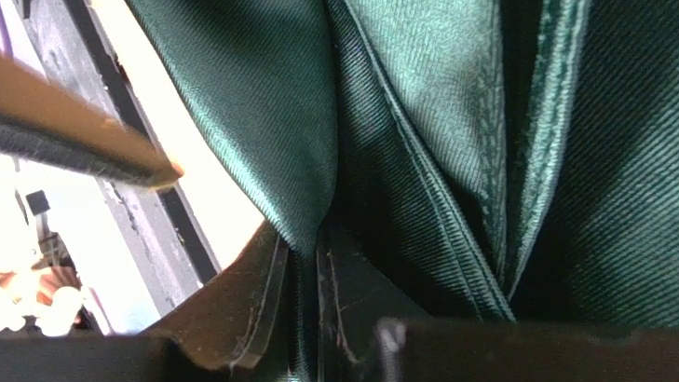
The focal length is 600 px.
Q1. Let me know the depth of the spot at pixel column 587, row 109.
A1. 8.1 centimetres

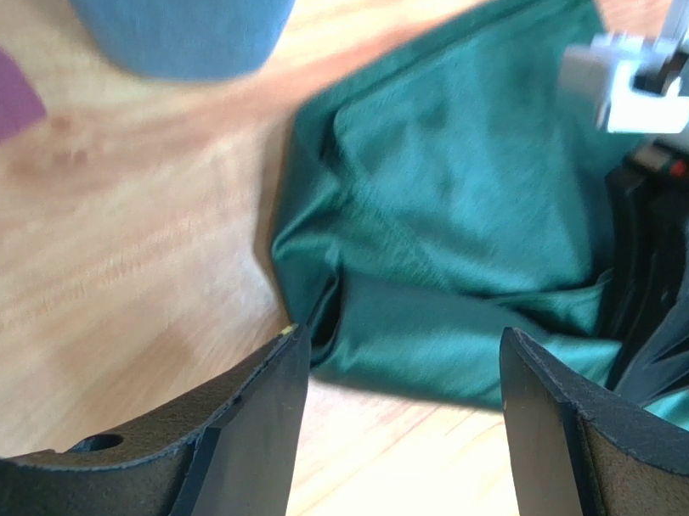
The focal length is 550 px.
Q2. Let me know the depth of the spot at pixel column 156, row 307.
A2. 19.6 centimetres

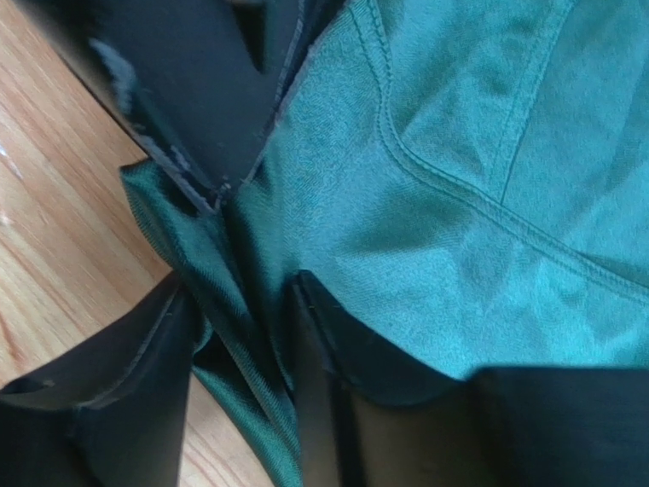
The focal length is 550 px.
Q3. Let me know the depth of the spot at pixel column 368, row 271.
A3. 18.0 centimetres

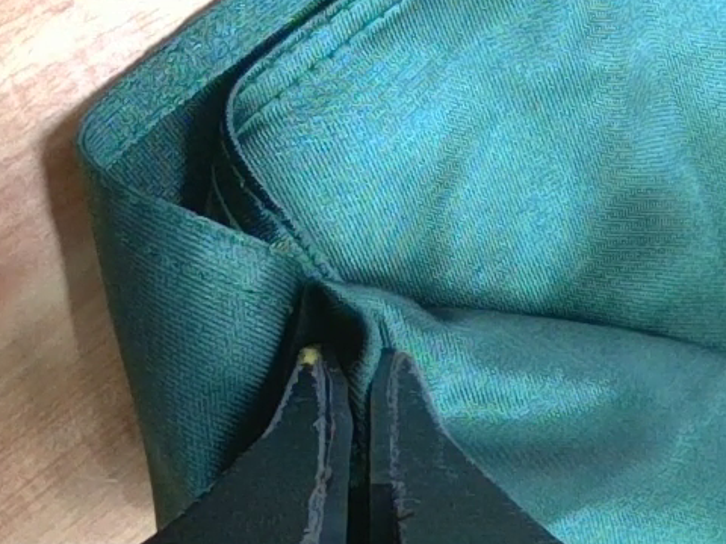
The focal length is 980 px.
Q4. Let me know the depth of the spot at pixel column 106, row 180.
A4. 12.7 centimetres

